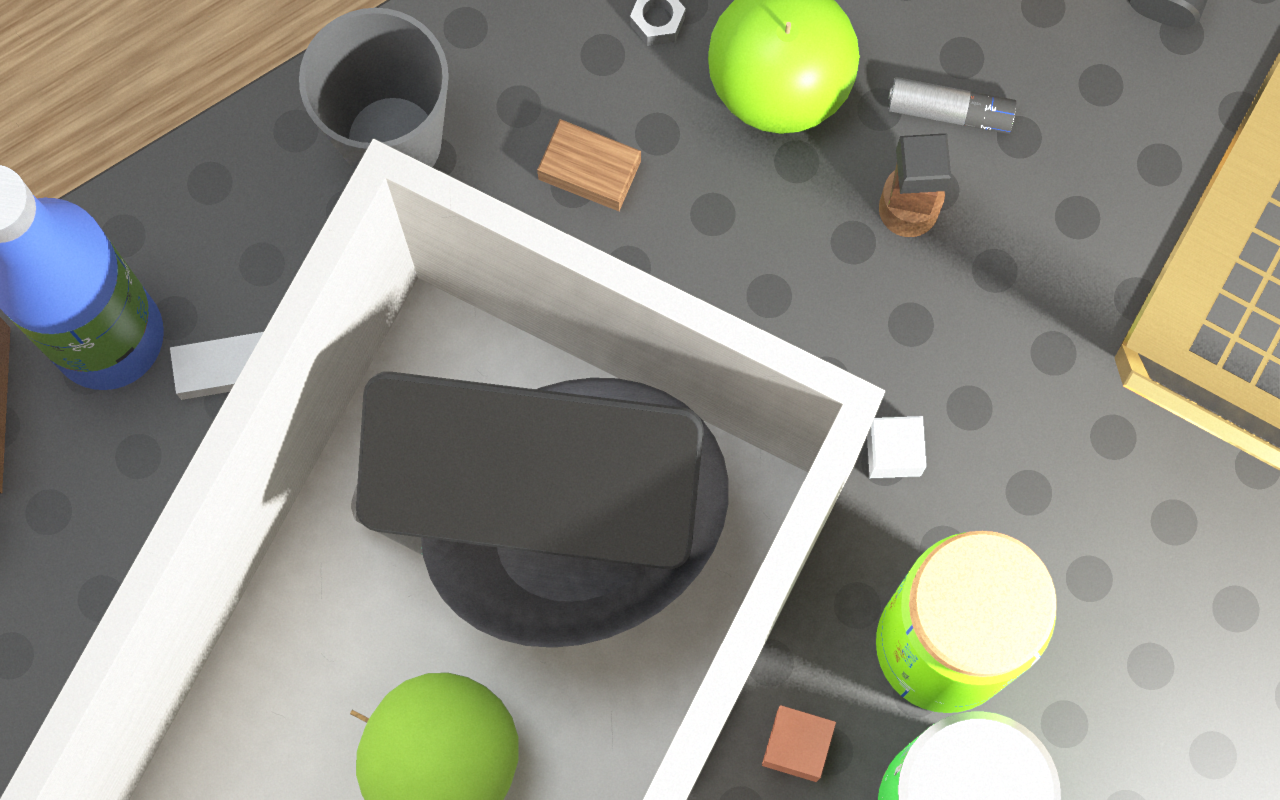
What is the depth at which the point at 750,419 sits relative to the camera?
1210 millimetres

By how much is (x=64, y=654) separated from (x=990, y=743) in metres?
0.467

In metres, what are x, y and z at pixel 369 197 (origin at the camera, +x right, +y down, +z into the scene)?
(-0.123, -0.092, 1.116)

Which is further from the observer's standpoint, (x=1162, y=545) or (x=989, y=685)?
(x=1162, y=545)

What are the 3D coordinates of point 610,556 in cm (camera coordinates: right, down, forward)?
(-1.4, 7.3, 113.9)

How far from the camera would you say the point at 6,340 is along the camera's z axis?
126.9cm

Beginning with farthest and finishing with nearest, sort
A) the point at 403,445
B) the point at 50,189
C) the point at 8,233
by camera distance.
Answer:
the point at 50,189 > the point at 403,445 > the point at 8,233

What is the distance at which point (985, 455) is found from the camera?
126.2cm

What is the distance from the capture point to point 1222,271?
1272mm

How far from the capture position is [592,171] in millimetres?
1278

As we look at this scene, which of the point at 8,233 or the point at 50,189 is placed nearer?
the point at 8,233

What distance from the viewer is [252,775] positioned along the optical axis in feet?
4.012

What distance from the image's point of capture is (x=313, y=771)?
1.223 metres

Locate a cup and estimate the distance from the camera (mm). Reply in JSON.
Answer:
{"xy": [376, 84], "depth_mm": 1286}

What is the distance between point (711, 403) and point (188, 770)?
318mm

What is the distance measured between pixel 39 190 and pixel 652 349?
3.163 ft

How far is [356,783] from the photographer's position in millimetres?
1222

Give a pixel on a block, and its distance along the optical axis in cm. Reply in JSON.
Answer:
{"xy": [923, 163], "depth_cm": 121.0}

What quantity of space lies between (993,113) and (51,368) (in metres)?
0.508
